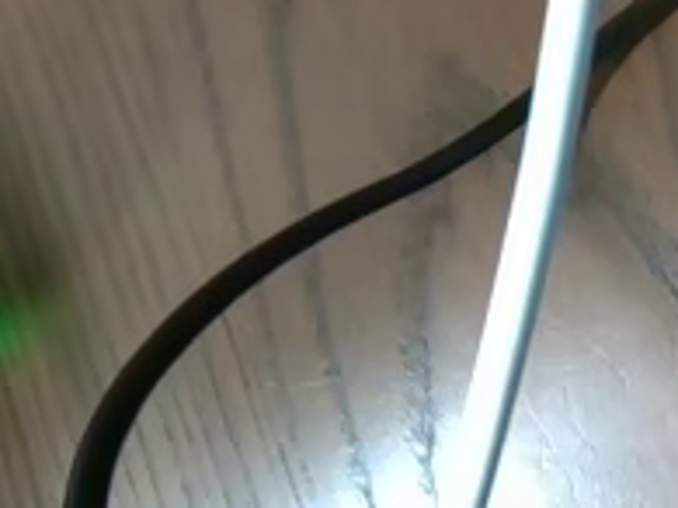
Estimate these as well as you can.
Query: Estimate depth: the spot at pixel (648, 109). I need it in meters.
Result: 0.204 m or so.
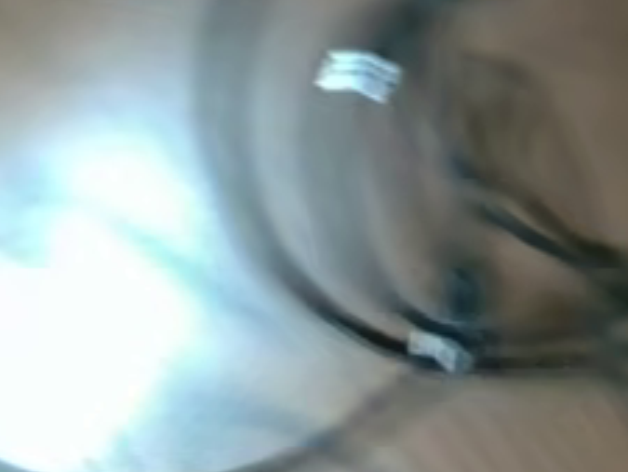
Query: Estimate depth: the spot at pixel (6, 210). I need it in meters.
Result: 0.310 m or so.
